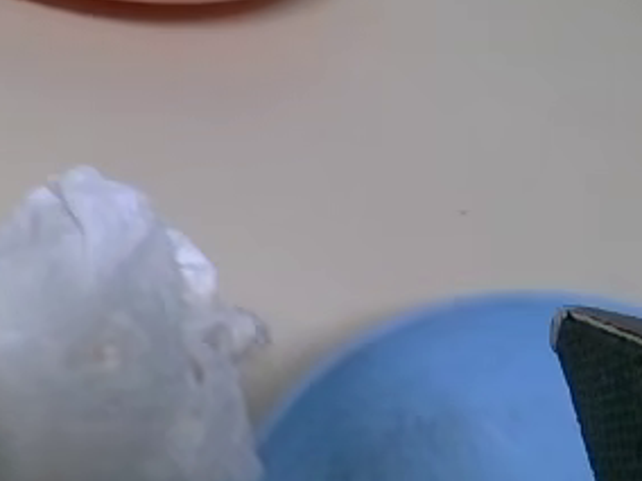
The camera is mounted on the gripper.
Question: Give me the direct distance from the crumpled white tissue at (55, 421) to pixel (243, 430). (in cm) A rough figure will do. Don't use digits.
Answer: three centimetres

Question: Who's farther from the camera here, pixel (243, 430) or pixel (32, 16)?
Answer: pixel (32, 16)

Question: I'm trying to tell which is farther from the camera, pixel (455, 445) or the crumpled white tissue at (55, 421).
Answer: pixel (455, 445)

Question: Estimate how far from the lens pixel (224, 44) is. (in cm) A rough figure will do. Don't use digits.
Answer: twenty-eight centimetres

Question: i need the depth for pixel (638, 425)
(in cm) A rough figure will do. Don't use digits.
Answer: nine centimetres

